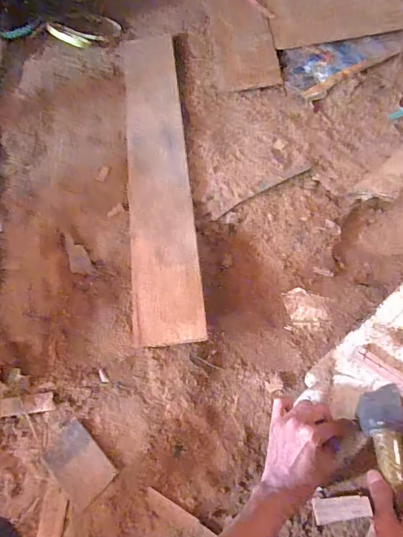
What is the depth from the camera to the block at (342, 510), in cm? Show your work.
Edges: (313, 513), (370, 503)
Real span parallel to the image plane ≈ 7.9 cm
Span in pixels = sqrt((370 - 313)^2 + (513 - 503)^2) = 58 px
Focal length ≈ 390 px
Distance from the camera = focal length * real span / span in pixels = 390 * 7.9 / 58 = 53.1 cm
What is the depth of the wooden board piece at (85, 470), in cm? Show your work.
Edges: (57, 434), (101, 493)
Real span parallel to the image plane ≈ 10.7 cm
Span in pixels = sqrt((101 - 57)^2 + (493 - 434)^2) = 74 px
Distance from the camera = focal length * real span / span in pixels = 390 * 10.7 / 74 = 56.4 cm
